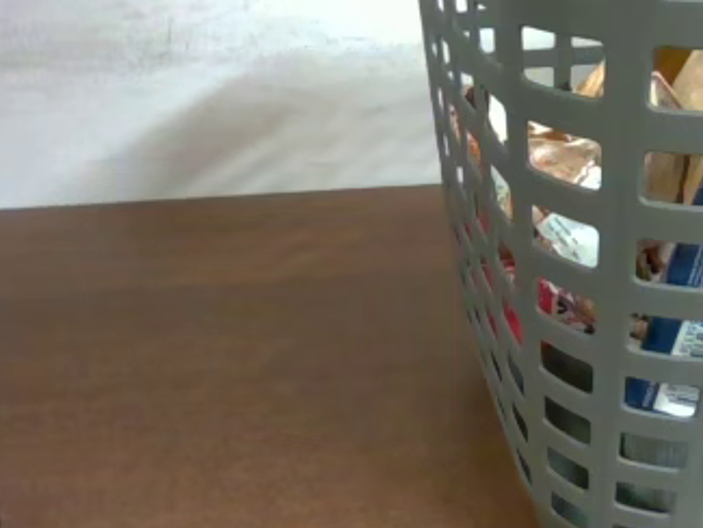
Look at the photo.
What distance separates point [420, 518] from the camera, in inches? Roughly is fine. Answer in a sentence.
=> The distance between the lens and point [420, 518] is 12 in.
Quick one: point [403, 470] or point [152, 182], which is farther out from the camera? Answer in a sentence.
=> Of the pair point [152, 182] and point [403, 470], the one farther out is point [152, 182].
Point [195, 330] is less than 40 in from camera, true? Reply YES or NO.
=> YES
